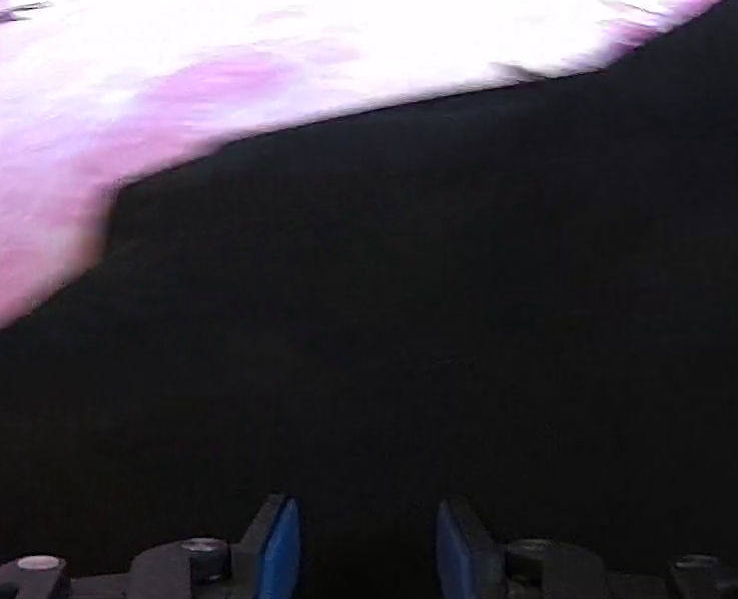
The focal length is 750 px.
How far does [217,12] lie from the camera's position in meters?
0.665

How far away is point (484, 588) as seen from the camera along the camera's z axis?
3.61 inches

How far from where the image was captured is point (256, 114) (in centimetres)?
48.0

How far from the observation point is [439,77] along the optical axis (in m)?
0.441

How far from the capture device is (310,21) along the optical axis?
0.575 metres

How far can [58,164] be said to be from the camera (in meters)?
0.530

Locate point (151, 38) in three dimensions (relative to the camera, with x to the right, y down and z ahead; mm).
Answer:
(-209, -253, 668)

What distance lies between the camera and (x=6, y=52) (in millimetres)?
843

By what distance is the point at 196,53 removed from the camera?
0.597m

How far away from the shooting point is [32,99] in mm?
665
